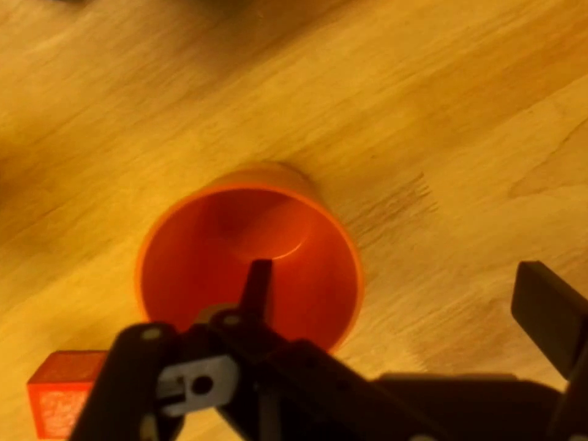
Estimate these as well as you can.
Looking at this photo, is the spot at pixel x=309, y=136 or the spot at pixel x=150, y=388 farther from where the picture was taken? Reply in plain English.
The spot at pixel x=309, y=136 is the more distant one.

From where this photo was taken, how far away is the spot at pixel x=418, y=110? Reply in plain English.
8.5 inches or so.

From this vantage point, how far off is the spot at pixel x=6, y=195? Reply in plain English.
Its depth is about 9.1 inches.

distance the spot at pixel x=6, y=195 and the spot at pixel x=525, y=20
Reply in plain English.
Looks like 10.4 inches.

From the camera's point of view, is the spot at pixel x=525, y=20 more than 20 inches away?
No.

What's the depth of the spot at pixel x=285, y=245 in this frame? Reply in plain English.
It's 9.2 inches away.

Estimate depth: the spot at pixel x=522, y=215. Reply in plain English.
Estimated at 9.2 inches.

